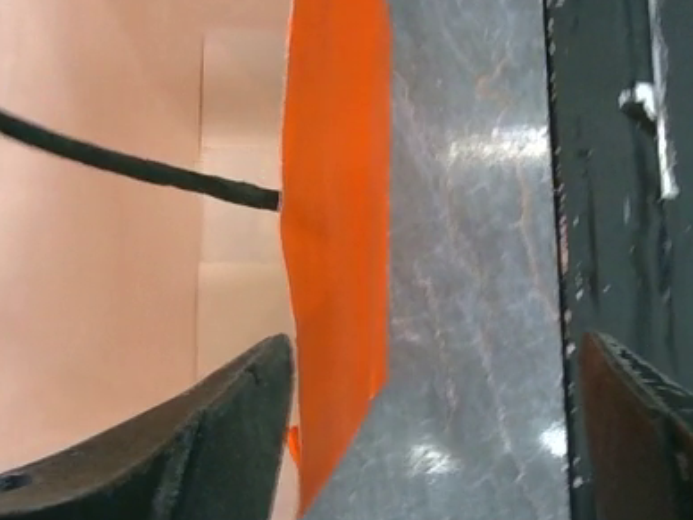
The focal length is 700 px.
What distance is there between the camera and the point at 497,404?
39.4 cm

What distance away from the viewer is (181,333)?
16.73 inches

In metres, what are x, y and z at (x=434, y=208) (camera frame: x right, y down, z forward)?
(0.052, -0.030, 0.408)

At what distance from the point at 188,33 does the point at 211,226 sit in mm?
119

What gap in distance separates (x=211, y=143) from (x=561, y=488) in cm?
28.6

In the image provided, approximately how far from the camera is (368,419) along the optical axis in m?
0.405

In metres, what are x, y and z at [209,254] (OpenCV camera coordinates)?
(-0.079, -0.003, 0.426)

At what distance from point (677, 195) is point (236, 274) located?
0.261 meters

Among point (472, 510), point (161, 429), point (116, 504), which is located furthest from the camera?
point (472, 510)

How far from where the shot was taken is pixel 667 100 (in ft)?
1.272

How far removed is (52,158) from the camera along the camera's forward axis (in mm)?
445

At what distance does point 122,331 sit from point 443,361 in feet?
0.621

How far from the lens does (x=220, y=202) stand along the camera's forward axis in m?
0.427

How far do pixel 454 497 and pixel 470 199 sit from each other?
172 mm

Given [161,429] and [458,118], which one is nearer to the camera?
[161,429]

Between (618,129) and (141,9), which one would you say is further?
(141,9)

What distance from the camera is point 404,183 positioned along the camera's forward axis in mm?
412

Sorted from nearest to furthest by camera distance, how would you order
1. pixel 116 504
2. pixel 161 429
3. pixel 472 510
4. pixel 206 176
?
pixel 116 504, pixel 161 429, pixel 472 510, pixel 206 176

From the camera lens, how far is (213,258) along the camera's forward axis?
425 mm

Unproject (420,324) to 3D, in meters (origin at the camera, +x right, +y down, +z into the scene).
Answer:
(0.043, 0.037, 0.404)

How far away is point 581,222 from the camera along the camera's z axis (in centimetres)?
39.2

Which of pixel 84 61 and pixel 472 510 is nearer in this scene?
pixel 472 510

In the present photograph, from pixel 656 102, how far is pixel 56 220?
0.361 m
